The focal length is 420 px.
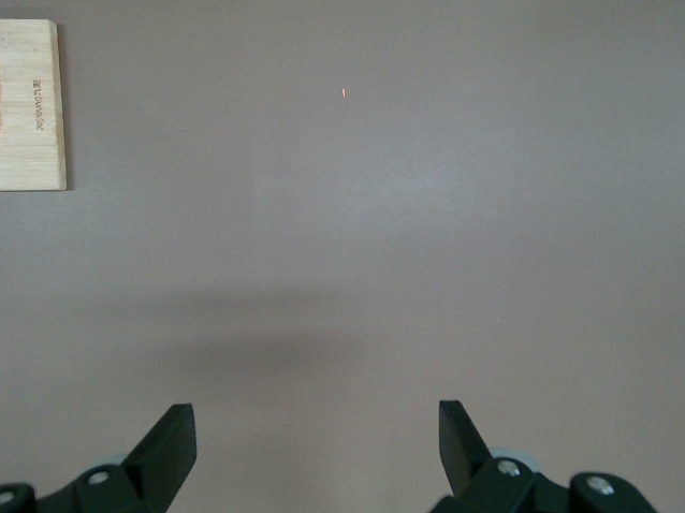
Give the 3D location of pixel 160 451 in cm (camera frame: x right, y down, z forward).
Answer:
(-5.4, 5.8, 12.2)

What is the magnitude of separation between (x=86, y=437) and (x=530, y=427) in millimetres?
706

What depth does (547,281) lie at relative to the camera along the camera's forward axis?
0.635 metres

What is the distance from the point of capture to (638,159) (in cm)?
62.0

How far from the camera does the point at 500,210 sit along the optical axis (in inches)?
24.68

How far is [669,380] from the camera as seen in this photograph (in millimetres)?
647

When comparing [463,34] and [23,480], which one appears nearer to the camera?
[463,34]

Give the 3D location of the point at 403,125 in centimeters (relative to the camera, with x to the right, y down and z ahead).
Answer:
(9.0, -19.6, 61.7)

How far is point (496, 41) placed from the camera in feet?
1.992

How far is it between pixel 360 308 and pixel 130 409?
396 millimetres

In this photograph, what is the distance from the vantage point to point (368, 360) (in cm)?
64.5

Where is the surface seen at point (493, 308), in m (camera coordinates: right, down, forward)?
(0.233, 0.080, 0.639)

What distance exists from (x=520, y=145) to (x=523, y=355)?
0.323 meters

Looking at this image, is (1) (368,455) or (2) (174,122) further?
(1) (368,455)

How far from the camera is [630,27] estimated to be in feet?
1.987

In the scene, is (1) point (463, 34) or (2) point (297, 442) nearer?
(1) point (463, 34)

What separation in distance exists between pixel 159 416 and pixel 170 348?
112mm

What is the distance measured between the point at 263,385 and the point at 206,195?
305 millimetres

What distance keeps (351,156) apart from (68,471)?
67.0 centimetres

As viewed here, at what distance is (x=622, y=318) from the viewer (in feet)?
2.097

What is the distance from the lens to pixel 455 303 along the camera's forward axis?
2.093 feet
